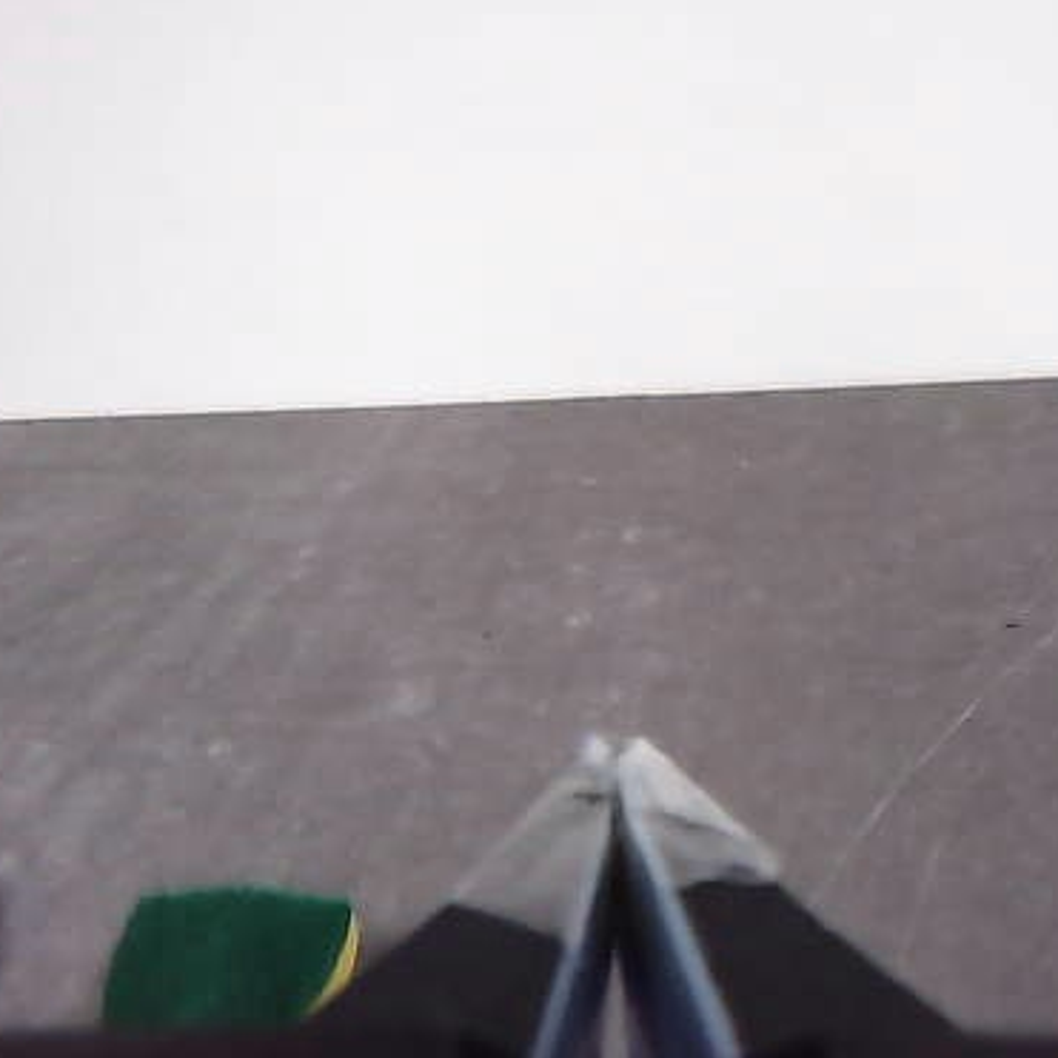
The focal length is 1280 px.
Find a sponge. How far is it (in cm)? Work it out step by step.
Location: (232, 953)
Opposite edges: (112, 958), (355, 958)
Size in the image = 355 - 112 = 243 px
Physical size ≈ 6.8 cm
Depth = focal length · physical size / size in the image = 1280 · 6.8 / 243 = 35.8 cm
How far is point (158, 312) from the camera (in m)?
0.817
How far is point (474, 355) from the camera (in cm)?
80.7
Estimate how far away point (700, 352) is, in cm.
79.0
